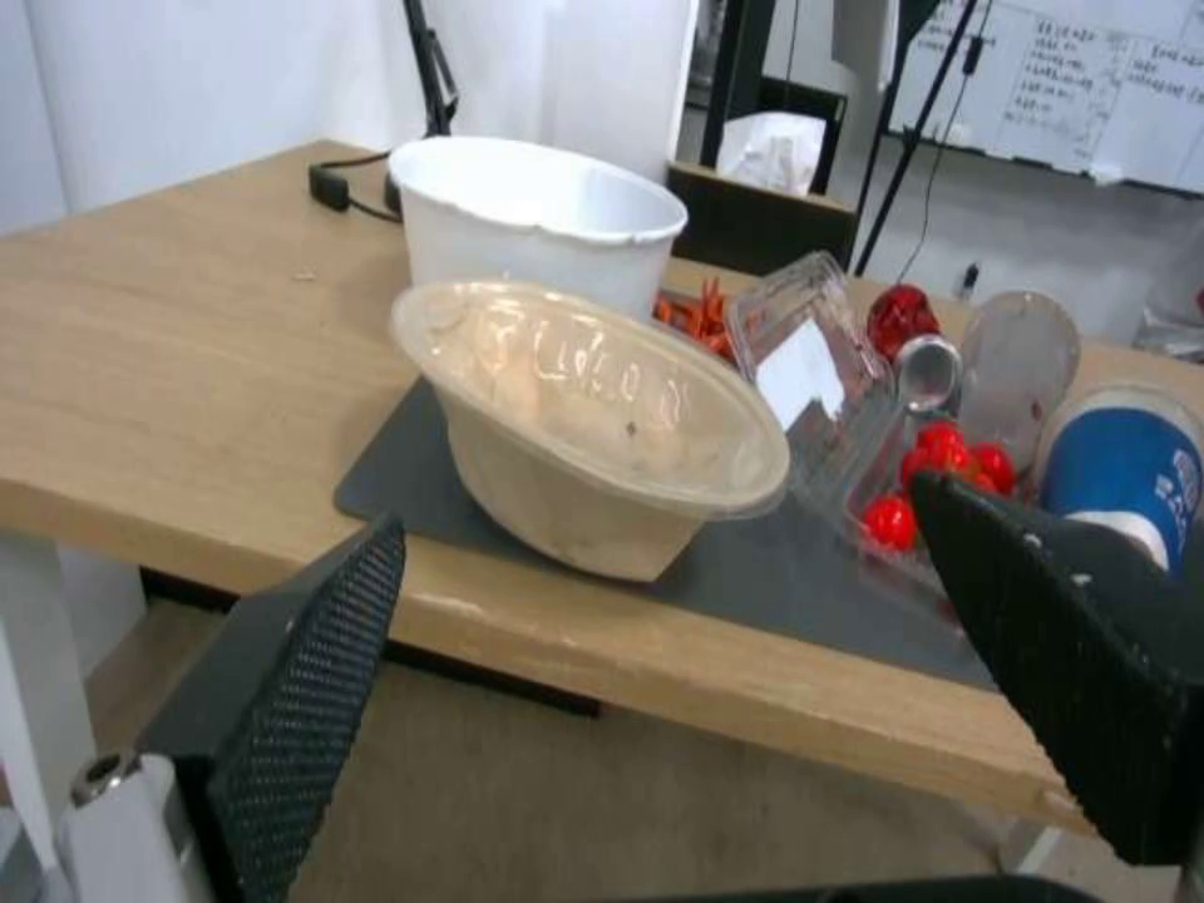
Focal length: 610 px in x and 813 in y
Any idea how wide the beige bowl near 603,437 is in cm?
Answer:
14.4cm
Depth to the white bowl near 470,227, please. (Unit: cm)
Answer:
36.1cm
